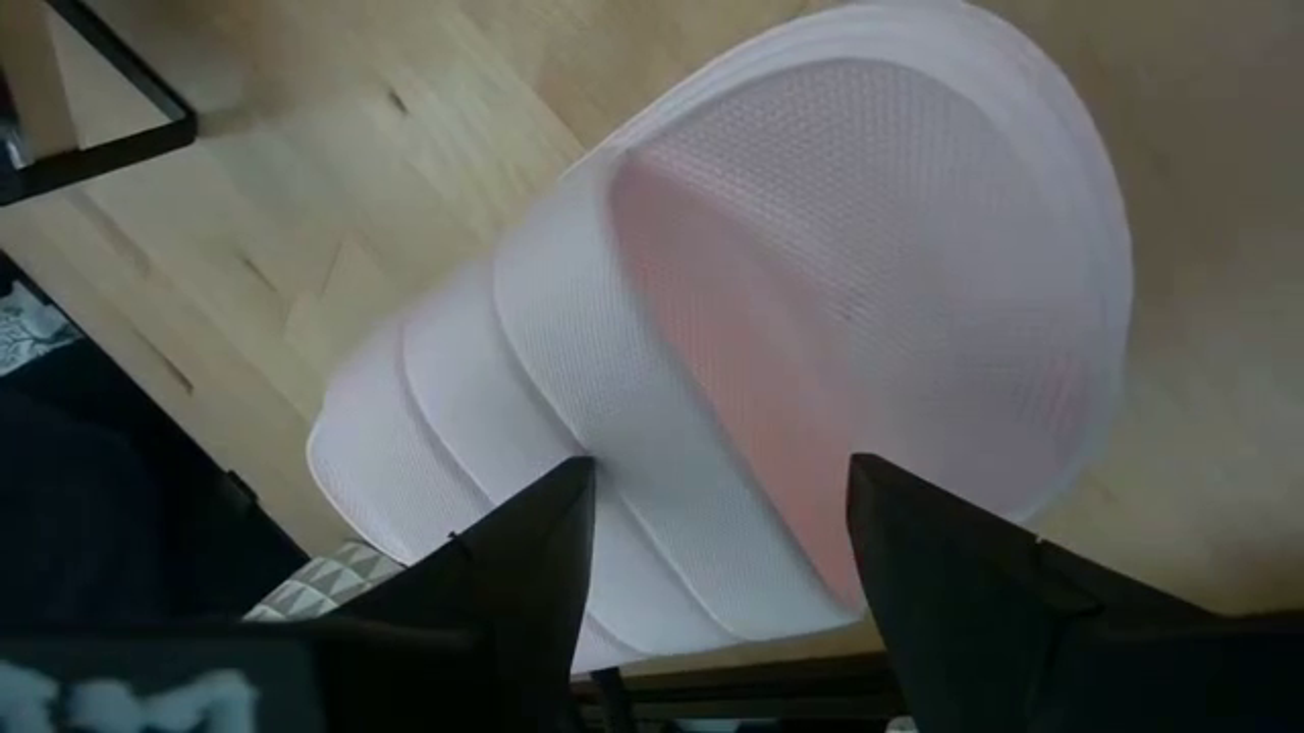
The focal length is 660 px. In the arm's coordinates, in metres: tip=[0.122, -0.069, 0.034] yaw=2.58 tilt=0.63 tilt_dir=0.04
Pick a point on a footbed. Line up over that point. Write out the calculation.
Footbed: at (712, 532)
Going straight down, the gripper lands at: (724, 470)
Offset right in the picture: about 0.000 m
Offset up in the picture: about -0.014 m
Picture right, in the arm's axes = (cos(yaw), sin(yaw)) = (cos(2.58), sin(2.58)) = (-0.846, 0.533)
Picture up, in the arm's axes = (-sin(yaw), cos(yaw)) = (-0.533, -0.846)
Move = offset right * picture right + offset up * picture up = 0.000 * (-0.846, 0.533) + (-0.014) * (-0.533, -0.846) = (0.007, 0.012) m
Target = tip + move = (0.122, -0.069) + (0.007, 0.012) = (0.129, -0.057) m
Distance to move = sqrt(0.007^2 + 0.012^2) = 0.014 m
Lined up before the move (within 0.02 m)? 0.014 < 0.02, so yes
